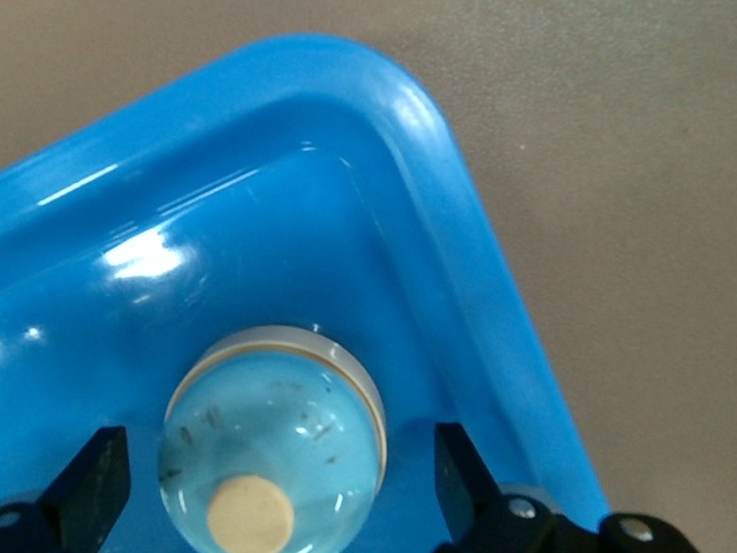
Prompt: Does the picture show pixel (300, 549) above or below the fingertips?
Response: below

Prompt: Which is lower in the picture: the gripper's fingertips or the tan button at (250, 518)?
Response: the tan button at (250, 518)

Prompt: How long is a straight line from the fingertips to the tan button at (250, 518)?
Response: 46 millimetres

